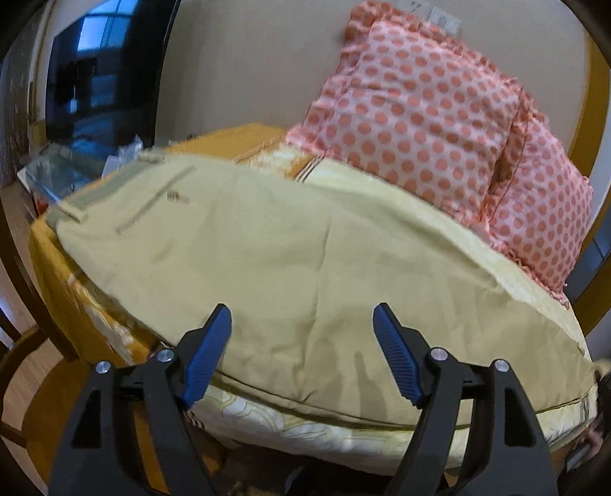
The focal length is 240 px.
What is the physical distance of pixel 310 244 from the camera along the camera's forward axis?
0.674ft

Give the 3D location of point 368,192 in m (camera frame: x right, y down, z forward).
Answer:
(0.105, -0.091, 0.377)

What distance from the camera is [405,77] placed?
0.377 metres

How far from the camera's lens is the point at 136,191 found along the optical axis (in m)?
0.190

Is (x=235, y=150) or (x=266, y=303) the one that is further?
(x=235, y=150)

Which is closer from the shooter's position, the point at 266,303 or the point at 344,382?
the point at 344,382

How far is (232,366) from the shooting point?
0.111 m

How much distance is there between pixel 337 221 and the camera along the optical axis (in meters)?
0.243

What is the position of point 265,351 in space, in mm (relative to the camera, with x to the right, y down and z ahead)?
(-22, 58, 124)

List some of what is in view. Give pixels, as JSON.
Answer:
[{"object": "glass table", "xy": [60, 170]}, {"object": "orange cover", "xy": [60, 286]}]

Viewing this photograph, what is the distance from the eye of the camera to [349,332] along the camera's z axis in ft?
0.519

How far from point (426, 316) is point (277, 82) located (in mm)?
650

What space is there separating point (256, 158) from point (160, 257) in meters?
0.266

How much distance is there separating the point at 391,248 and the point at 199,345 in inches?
8.73

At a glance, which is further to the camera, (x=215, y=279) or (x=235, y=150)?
(x=235, y=150)

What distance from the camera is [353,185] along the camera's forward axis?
385 mm

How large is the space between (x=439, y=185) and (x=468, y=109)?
20.5 centimetres

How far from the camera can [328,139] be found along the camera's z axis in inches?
18.71
